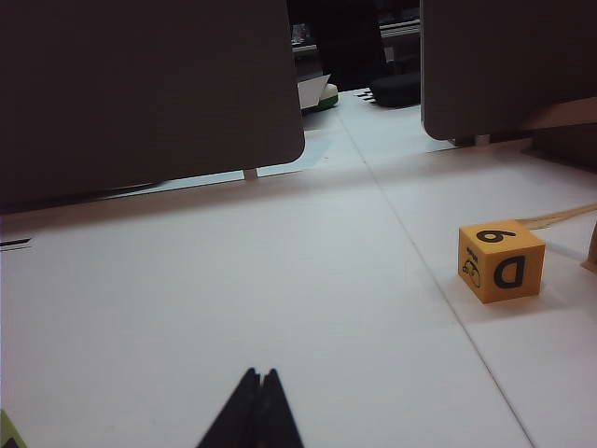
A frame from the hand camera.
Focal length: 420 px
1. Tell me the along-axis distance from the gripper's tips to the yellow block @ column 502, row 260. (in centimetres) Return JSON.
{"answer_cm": 22.7}
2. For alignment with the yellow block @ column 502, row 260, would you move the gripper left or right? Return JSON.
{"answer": "right"}
